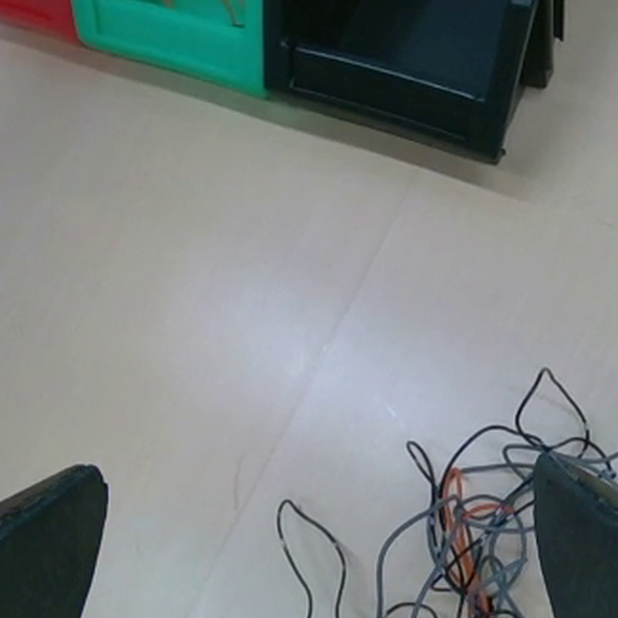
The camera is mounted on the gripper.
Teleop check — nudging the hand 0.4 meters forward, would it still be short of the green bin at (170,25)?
no
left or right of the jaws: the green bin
left
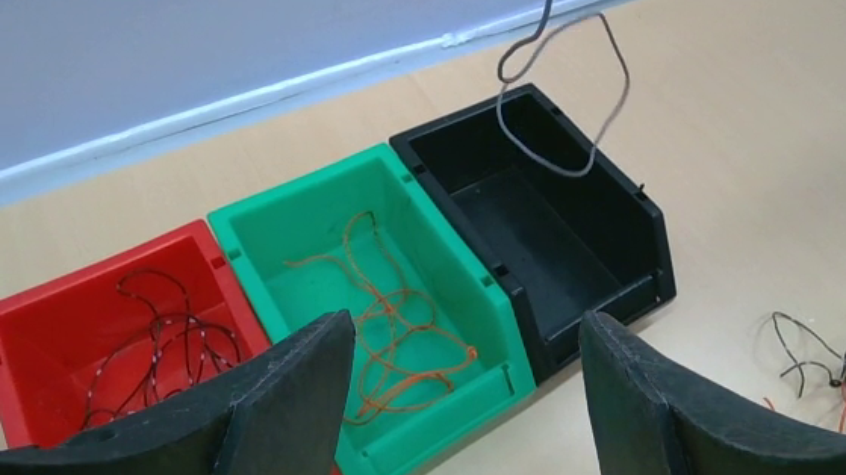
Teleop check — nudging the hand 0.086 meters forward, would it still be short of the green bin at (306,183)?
yes
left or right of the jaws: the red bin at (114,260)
left
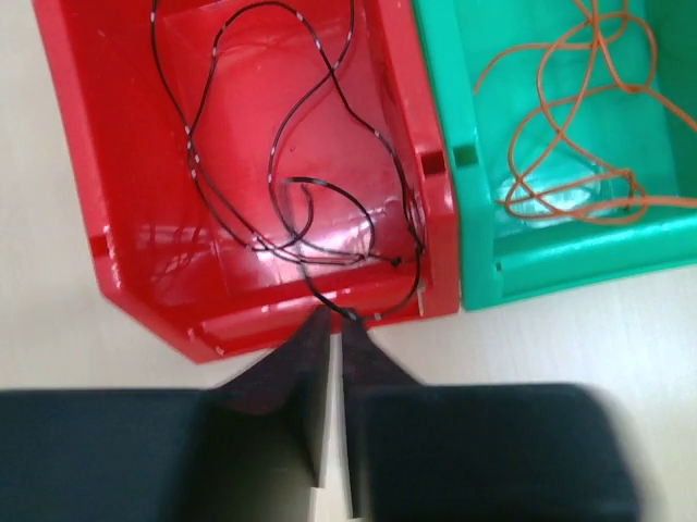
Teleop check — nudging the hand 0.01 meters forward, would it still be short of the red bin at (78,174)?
yes
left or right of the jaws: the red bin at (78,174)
left
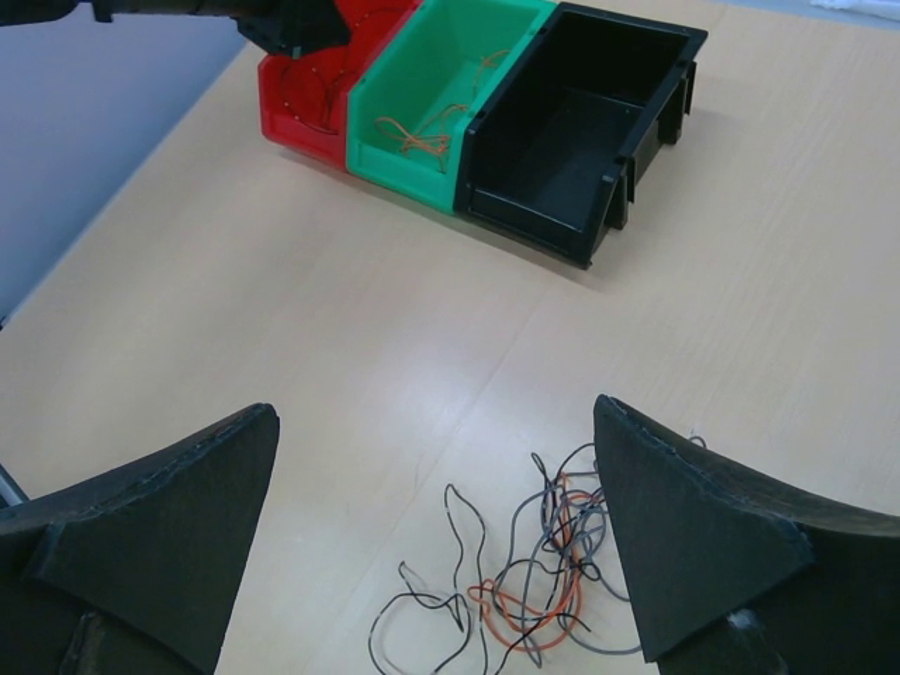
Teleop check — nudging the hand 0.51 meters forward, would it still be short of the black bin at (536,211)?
no
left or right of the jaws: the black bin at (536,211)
right
